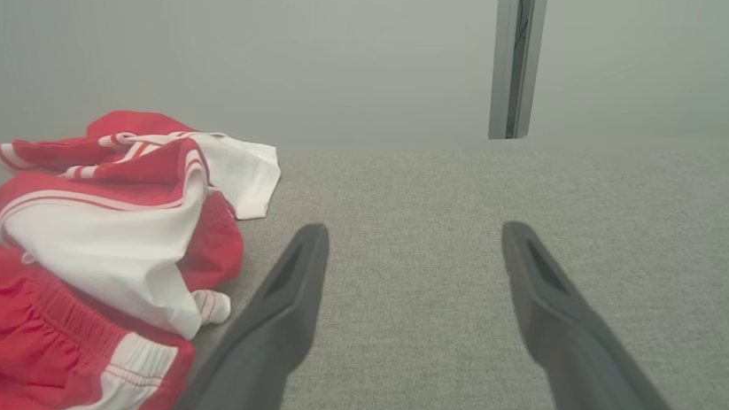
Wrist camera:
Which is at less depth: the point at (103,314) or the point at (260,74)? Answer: the point at (103,314)
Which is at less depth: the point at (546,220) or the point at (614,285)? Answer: the point at (614,285)
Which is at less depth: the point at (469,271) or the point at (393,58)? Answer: the point at (469,271)
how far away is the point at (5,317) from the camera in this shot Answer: 20.5 centimetres
